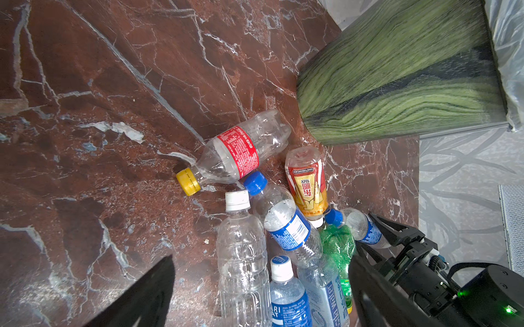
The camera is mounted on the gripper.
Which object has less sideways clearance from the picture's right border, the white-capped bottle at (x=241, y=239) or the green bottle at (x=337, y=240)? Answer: the green bottle
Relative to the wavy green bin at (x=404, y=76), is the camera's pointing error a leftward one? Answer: yes
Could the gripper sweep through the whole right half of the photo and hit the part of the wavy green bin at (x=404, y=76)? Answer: yes
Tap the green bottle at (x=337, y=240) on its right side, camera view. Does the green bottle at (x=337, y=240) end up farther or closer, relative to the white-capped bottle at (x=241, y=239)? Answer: closer
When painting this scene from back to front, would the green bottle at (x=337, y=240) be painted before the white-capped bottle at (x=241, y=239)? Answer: yes
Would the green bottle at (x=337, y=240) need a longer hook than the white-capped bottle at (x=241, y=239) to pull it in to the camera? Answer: yes
